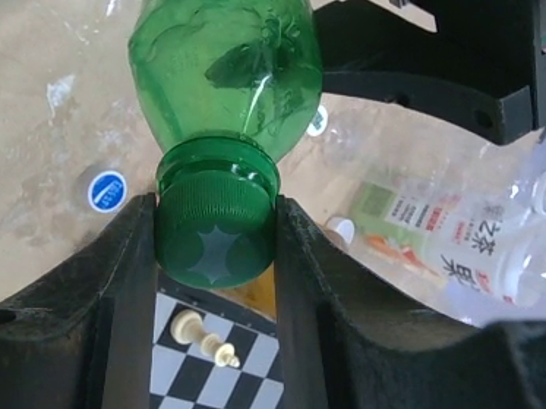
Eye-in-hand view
How much jaw opening does the green cap located at x=218, y=183 require?

Looks like 27mm.

The green bottle or the white cap located at x=343, y=226: which one is nearer the camera?

The green bottle is closest.

what depth is the green cap located at x=218, y=183 at

That's 133mm.

